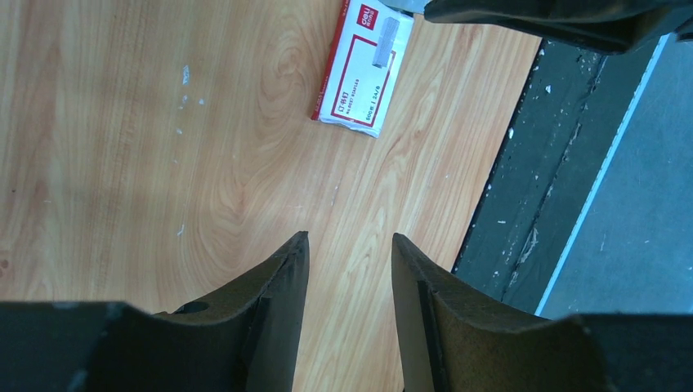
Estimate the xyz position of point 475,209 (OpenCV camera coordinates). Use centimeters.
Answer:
(9.5, 0.8, 27.5)

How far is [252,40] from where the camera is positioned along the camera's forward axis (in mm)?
173

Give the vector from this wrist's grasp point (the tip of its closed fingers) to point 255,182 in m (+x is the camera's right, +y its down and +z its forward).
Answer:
(-0.053, -0.027, 0.046)

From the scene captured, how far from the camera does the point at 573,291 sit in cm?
35.5

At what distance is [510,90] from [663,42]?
16.2 cm

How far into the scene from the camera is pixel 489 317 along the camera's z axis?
67 millimetres

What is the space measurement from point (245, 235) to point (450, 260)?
0.524 feet

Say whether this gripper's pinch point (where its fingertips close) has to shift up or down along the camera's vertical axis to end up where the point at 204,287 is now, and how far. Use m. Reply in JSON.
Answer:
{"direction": "down", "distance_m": 0.034}

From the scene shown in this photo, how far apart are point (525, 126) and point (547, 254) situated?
126mm

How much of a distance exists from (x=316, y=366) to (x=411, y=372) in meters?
0.178

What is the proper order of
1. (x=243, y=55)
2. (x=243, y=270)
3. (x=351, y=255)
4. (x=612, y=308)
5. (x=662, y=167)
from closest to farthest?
(x=243, y=55), (x=243, y=270), (x=351, y=255), (x=662, y=167), (x=612, y=308)

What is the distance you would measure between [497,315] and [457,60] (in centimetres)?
19.4

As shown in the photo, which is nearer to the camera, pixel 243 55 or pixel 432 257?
pixel 243 55

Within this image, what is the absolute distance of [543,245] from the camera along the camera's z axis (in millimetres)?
310

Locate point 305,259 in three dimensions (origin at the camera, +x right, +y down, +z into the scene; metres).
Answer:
(-0.017, 0.022, 0.129)

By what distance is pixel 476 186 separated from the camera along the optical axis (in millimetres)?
264

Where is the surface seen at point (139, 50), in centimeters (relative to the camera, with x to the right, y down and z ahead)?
(-9.5, -6.7, 15.6)

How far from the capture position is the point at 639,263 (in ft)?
1.288

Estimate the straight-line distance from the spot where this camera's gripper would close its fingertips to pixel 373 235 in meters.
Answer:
0.092

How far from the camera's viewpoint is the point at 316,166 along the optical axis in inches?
8.17

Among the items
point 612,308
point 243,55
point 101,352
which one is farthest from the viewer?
point 612,308

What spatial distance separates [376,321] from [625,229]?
284 millimetres

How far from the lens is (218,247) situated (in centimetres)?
19.9

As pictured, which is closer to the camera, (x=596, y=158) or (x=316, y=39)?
(x=316, y=39)

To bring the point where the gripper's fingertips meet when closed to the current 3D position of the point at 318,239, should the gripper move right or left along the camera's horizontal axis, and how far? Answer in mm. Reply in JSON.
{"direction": "left", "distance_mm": 20}

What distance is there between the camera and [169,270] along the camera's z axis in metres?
0.192

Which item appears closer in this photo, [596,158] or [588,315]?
[588,315]
